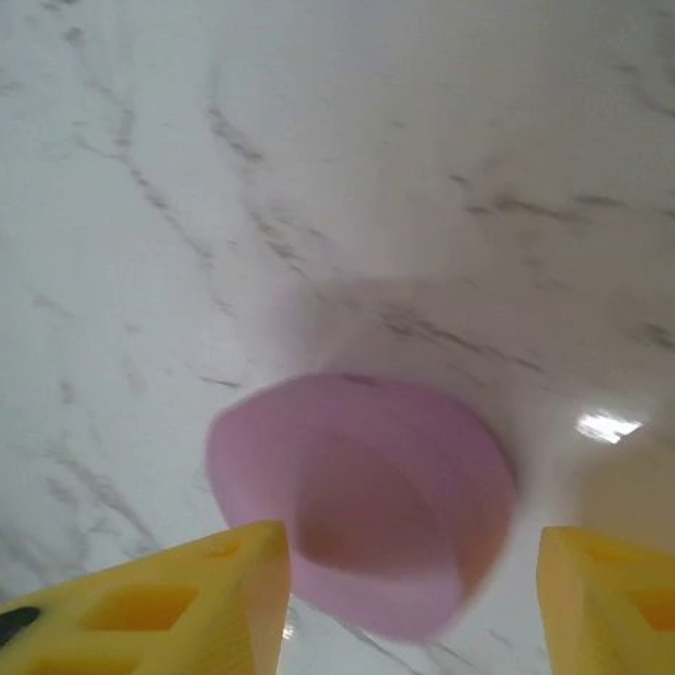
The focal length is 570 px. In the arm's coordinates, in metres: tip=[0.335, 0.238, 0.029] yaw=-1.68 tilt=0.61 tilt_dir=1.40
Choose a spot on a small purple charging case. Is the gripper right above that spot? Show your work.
Small purple charging case: pixel (361, 494)
Spot straight below the gripper: (413, 548)
Error right in the image ~ -0.006 m
Error up in the image ~ 0.012 m
Image right, in the arm's axes = (cos(yaw), sin(yaw)) = (cos(-1.68), sin(-1.68)) = (-0.109, -0.994)
Image up, in the arm's axes = (-sin(yaw), cos(yaw)) = (0.994, -0.109)
Move = error right * image right + error up * image up = -0.006 * (-0.109, -0.994) + 0.012 * (0.994, -0.109) = (0.013, 0.005) m
New position = tip + move = (0.335, 0.238) + (0.013, 0.005) = (0.348, 0.243) m
Distance to move = sqrt(0.013**2 + 0.005**2) = 0.014 m
Lined up (within 0.02 m)? 0.014 < 0.02, so yes
